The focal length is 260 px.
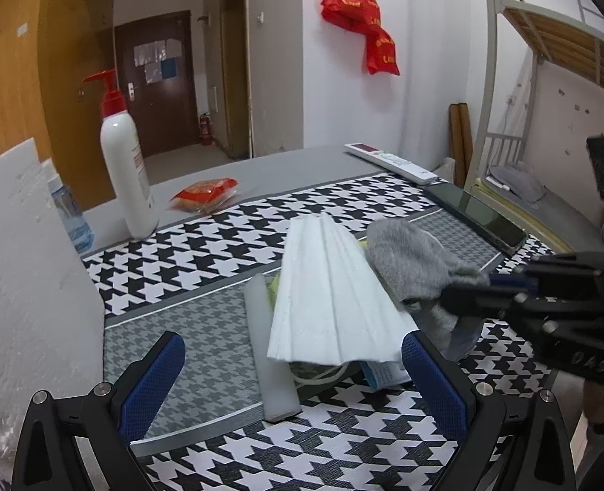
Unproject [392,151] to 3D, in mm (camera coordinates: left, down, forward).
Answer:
(-620, -641, 1642)

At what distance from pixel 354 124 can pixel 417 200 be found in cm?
122.4

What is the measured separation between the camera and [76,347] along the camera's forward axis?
4.40 inches

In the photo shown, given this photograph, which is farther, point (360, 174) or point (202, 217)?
point (360, 174)

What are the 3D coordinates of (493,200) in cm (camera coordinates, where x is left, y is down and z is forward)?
(-99.1, -23.9, 107.5)

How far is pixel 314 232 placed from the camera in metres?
0.18

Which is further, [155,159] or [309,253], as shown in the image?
[155,159]

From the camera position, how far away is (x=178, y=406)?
0.419ft

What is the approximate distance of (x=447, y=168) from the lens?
181.8 cm

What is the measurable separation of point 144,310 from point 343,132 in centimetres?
143.3

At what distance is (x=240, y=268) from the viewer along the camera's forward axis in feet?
0.76

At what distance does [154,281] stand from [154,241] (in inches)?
2.76

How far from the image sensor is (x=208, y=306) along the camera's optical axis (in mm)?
195

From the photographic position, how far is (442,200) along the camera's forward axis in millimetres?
324

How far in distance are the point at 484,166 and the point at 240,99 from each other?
2.23 m

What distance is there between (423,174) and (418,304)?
312 millimetres

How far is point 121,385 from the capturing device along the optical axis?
6.2 centimetres

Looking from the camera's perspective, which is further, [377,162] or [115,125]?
[377,162]

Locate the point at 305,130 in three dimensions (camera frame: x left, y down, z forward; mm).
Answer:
(-20, -598, 1276)

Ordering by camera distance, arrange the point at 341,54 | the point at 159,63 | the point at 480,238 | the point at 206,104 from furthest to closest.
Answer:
the point at 206,104 > the point at 159,63 > the point at 341,54 > the point at 480,238

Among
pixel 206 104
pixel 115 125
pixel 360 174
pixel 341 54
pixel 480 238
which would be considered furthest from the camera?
pixel 206 104

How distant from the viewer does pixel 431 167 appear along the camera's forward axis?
6.356 feet

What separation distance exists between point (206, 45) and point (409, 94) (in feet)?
8.76
